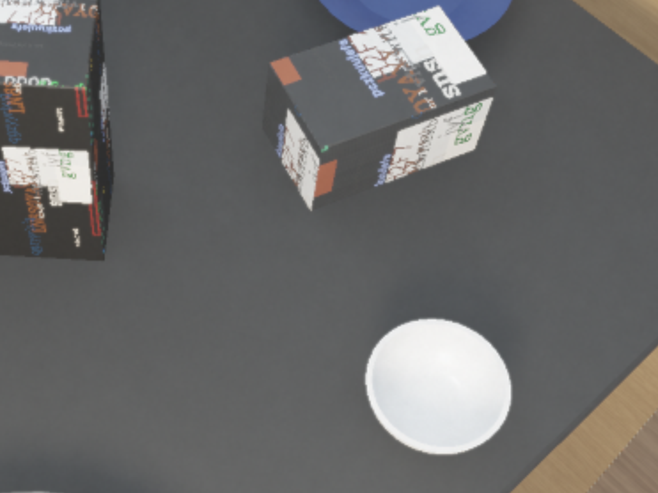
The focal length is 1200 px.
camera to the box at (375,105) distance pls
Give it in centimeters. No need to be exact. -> 71 cm
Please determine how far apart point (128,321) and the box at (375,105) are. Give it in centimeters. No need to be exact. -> 19 cm
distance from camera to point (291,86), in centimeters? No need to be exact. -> 71 cm
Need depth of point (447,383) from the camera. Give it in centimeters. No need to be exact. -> 68 cm
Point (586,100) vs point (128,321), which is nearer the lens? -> Point (128,321)
